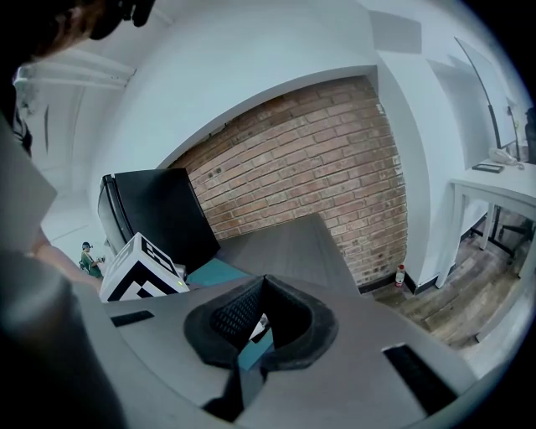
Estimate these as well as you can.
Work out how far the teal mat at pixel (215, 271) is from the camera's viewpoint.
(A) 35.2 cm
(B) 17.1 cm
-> (A)
